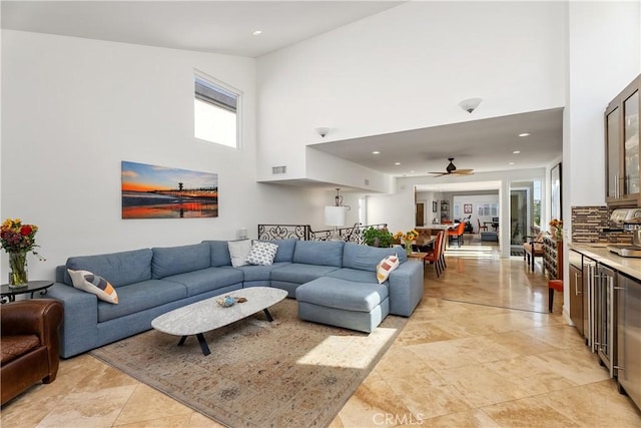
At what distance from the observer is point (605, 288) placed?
234 cm

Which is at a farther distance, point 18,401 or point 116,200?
point 116,200

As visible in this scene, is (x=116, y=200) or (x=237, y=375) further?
(x=116, y=200)

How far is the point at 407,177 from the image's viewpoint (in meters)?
10.0

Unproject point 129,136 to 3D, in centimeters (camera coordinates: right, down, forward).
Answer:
(-260, -105, 407)

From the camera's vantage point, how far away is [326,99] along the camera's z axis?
203 inches

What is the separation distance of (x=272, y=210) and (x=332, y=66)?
10.1ft

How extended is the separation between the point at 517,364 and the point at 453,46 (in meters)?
3.86

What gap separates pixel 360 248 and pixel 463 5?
3.58 m

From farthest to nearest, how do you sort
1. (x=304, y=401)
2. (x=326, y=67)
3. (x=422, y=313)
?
(x=326, y=67)
(x=422, y=313)
(x=304, y=401)

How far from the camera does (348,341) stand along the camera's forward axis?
303 cm

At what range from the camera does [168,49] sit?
14.9ft

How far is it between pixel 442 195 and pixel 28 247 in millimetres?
16037

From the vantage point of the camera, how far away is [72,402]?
2104 mm

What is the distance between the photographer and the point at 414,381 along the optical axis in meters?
2.32

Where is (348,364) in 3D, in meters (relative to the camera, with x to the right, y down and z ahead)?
(0.24, 1.29, 2.57)

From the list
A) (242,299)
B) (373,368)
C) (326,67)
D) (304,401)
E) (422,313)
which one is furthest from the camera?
(326,67)

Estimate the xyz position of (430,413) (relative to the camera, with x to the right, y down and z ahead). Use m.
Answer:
(0.72, 1.30, 1.96)

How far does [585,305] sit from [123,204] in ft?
17.5

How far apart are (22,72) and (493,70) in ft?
17.7

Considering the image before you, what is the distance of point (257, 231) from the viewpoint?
6.12m

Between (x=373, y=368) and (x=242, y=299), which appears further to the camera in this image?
(x=242, y=299)

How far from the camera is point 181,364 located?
8.52ft
